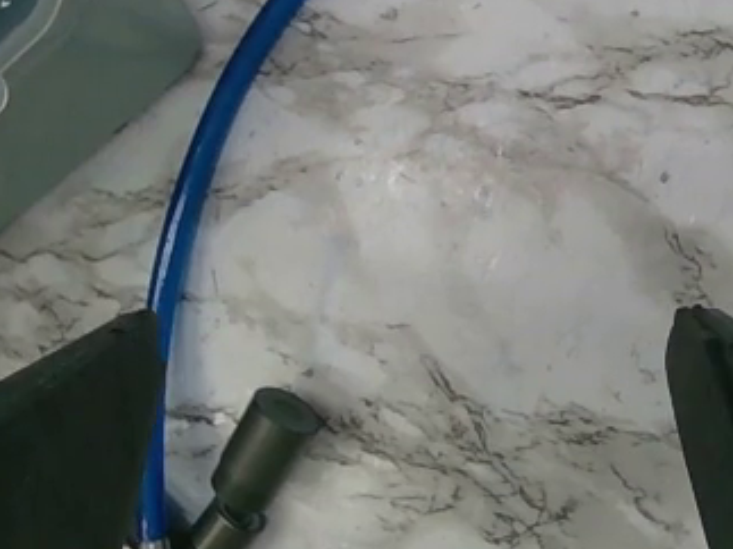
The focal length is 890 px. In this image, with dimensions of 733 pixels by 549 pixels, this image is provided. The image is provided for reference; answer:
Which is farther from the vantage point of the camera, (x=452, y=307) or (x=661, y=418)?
(x=452, y=307)

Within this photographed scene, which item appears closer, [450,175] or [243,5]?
[450,175]

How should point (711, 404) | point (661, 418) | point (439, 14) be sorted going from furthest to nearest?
point (439, 14), point (661, 418), point (711, 404)

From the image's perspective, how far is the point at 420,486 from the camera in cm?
34.9

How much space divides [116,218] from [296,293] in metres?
0.091

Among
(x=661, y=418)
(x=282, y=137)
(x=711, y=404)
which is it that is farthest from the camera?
(x=282, y=137)

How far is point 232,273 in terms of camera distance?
1.237ft

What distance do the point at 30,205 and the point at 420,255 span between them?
0.185 meters

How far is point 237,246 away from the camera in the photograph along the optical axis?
0.376m

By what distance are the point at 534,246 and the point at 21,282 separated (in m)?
0.235

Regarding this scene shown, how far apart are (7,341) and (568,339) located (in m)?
0.255

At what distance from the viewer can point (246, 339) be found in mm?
376

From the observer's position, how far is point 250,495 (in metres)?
0.344

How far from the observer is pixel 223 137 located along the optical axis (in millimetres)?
371

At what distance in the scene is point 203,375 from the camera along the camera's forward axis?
38.4cm

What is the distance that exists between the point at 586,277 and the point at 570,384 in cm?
4.0

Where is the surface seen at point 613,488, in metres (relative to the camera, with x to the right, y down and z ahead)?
(0.090, 0.078, 0.322)

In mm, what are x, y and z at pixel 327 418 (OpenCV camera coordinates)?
(-15, 57, 363)

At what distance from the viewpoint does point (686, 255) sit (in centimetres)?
30.8

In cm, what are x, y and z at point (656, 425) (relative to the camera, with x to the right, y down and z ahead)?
(10.4, 5.4, 31.5)

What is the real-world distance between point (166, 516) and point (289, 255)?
0.118 meters

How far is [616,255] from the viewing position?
1.043ft

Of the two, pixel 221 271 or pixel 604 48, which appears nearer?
pixel 604 48
